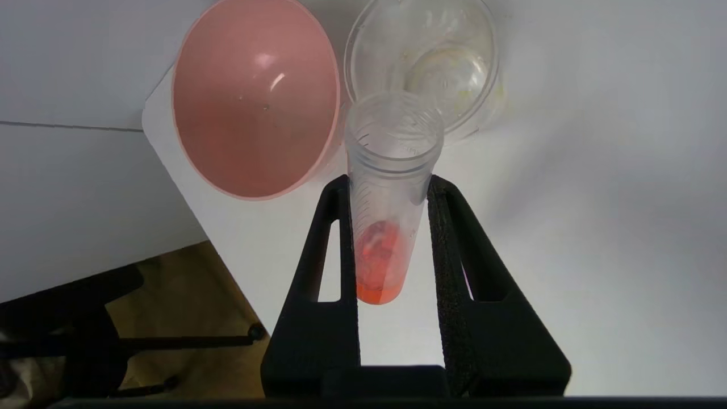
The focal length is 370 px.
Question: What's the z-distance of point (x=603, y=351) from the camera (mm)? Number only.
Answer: 265

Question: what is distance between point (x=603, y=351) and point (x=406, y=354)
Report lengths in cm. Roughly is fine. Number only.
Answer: 15

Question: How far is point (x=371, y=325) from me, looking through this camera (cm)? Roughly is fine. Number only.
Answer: 34

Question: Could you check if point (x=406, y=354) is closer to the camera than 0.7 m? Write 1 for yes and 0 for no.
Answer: 1

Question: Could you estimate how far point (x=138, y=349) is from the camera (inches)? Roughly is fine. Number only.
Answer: 40

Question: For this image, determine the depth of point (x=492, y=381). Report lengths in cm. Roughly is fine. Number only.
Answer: 6

